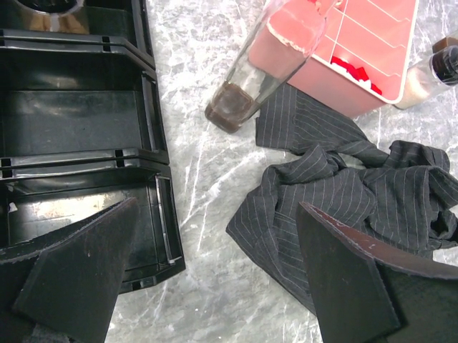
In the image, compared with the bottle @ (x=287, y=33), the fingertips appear lower.
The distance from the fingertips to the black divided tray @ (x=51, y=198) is 24.4 centimetres.
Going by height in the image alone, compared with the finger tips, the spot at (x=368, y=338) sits lower.
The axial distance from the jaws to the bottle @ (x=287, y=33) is 14.2 centimetres.
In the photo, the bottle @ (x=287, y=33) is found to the right of the gripper.
